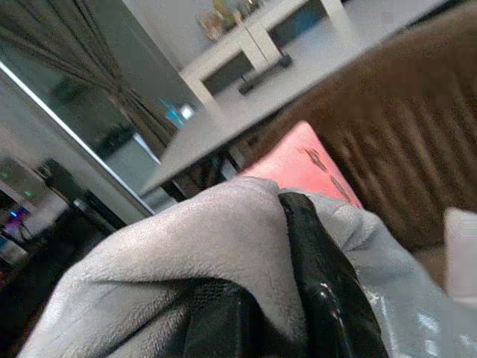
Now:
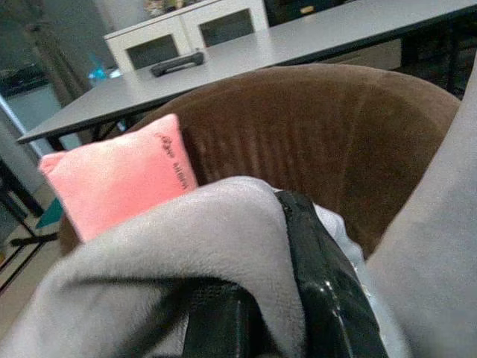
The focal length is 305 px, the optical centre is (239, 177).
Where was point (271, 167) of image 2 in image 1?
[450, 151]
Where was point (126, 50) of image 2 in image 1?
[201, 80]
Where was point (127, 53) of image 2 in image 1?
[202, 83]
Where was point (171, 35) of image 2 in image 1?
[241, 50]
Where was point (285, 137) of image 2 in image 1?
[464, 107]
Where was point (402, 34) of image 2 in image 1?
out of view
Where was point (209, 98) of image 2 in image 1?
[336, 92]
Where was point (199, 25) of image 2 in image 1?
[268, 30]
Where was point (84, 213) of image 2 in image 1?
hidden
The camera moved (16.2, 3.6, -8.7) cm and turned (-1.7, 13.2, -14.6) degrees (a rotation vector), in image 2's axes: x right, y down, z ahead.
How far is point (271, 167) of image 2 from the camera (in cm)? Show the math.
Match in image 1: (450, 151)
Lens distortion: small
With the camera's turn undone = (450, 151) rotated by (1.7, -13.2, 14.6) degrees = (360, 185)
Parallax in x = 360 - 271 = 89 px
Pixels from centre = 360 - 239 = 121 px
Depth = (focal length * move right - pixels from centre * move ahead) / parallax = (305 * 16.2 - 121 * (-8.7)) / 89 = (4941 - (-1052.7)) / 89 = 5993.7 / 89 = 67.3 cm
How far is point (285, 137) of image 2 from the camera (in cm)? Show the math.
Match in image 1: (464, 107)
Lens distortion: small
With the camera's turn undone = (464, 107) rotated by (1.7, -13.2, 14.6) degrees = (381, 151)
Parallax in x = 381 - 285 = 96 px
Pixels from centre = 381 - 239 = 142 px
Depth = (focal length * move right - pixels from centre * move ahead) / parallax = (305 * 16.2 - 142 * (-8.7)) / 96 = (4941 - (-1235.4)) / 96 = 6176.4 / 96 = 64.3 cm
